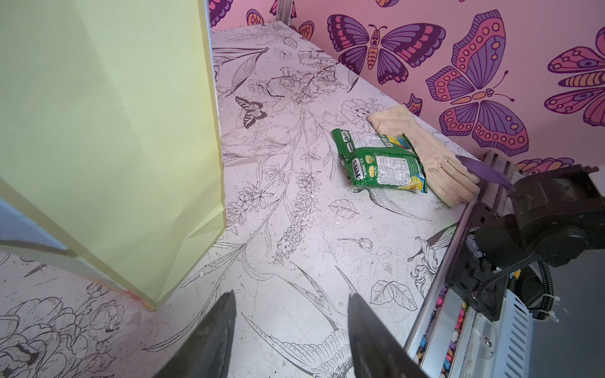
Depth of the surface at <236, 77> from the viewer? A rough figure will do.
The depth is 48cm.
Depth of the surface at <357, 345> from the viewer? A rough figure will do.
The depth is 8cm.
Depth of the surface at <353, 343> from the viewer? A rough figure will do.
The depth is 9cm.
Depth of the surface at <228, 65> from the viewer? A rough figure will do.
The depth is 50cm.
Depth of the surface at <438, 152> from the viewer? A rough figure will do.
The depth is 46cm.
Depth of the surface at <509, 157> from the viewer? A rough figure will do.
The depth is 51cm.
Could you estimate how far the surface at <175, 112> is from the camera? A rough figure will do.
Estimated at 12cm.
